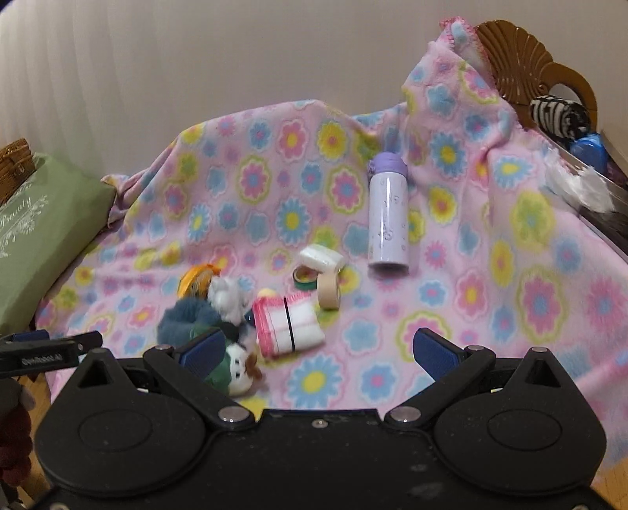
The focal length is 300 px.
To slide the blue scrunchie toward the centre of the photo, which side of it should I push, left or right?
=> Left
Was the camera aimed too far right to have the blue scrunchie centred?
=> Yes
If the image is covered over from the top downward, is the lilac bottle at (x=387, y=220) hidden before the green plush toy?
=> Yes
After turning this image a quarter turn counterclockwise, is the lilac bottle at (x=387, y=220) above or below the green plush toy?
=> Above
